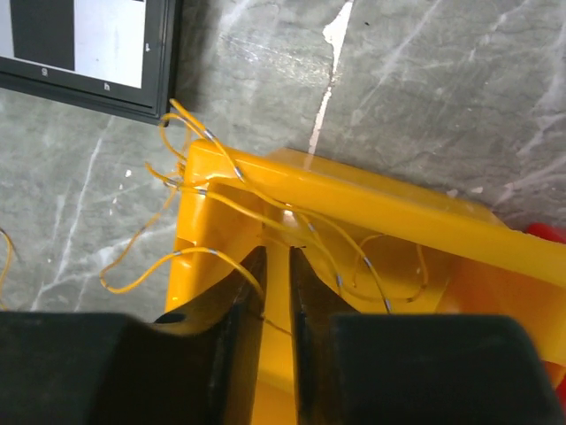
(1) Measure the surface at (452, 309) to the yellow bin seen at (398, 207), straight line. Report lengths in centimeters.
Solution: 9.1 centimeters
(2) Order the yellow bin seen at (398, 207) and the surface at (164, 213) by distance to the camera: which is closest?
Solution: the yellow bin seen at (398, 207)
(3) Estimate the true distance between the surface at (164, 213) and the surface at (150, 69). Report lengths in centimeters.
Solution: 8.0 centimeters
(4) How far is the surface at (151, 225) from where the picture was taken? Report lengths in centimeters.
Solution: 20.6 centimeters
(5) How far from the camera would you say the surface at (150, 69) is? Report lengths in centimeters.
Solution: 15.8 centimeters
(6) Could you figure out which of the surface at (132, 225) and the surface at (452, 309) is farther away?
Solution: the surface at (132, 225)
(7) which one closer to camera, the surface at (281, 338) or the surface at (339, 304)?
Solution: the surface at (339, 304)
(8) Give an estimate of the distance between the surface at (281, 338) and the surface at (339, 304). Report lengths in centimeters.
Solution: 13.3 centimeters
